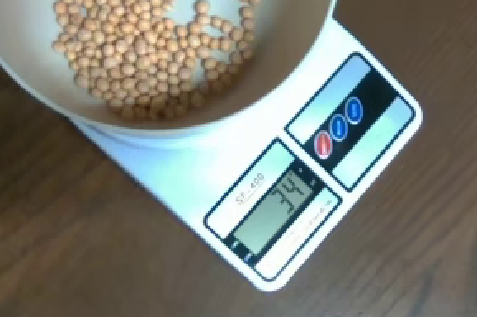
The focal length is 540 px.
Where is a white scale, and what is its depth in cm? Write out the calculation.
Pixel: (261, 189)
Endpoints: (174, 212), (341, 25)
Apparent size = √((341 - 174)² + (212 - 25)²) = 251 px
Physical size ≈ 15.2 cm
Depth = focal length · physical size / apparent size = 540 · 15.2 / 251 = 32.7 cm
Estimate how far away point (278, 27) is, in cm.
29.0
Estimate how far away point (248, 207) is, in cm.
31.4
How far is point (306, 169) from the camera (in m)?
0.320
